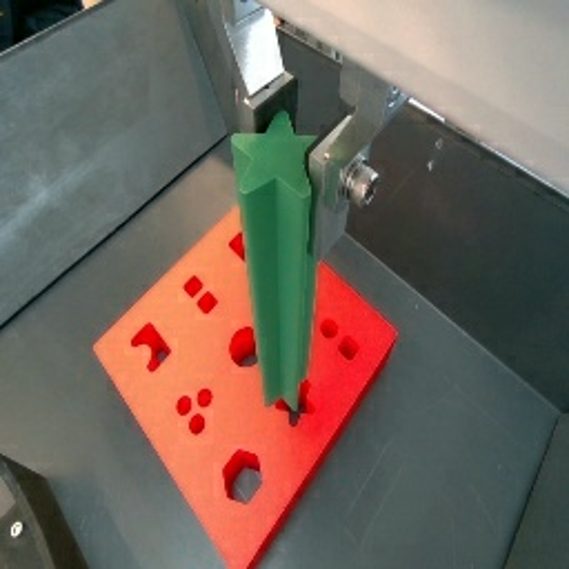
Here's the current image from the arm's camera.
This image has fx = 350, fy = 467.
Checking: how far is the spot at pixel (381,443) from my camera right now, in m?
0.362 m.
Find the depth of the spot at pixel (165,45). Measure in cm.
52.3 cm.
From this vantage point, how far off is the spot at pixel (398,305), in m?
0.434 m.
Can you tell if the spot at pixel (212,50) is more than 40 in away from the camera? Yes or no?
No.
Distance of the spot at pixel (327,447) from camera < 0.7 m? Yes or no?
Yes.
